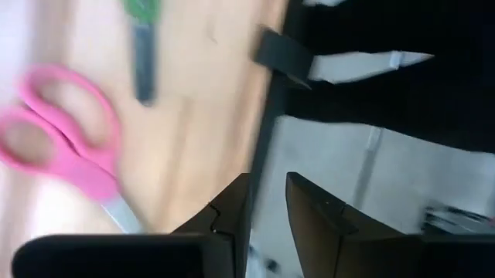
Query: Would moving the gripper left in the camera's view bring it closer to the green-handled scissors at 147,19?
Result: Yes
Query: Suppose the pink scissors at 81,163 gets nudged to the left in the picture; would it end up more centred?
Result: No
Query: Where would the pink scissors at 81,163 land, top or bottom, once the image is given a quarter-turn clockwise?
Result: Top
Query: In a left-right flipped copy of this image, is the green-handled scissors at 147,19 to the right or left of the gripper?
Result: Right
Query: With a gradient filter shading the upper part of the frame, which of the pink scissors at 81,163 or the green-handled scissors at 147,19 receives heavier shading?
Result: The green-handled scissors
